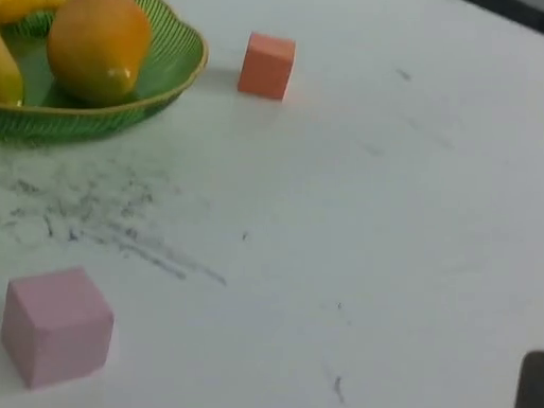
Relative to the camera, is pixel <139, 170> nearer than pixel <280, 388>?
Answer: no
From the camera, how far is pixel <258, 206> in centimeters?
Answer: Maybe 58.6 cm.
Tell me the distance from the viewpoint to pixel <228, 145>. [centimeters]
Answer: It's 64.0 cm away.
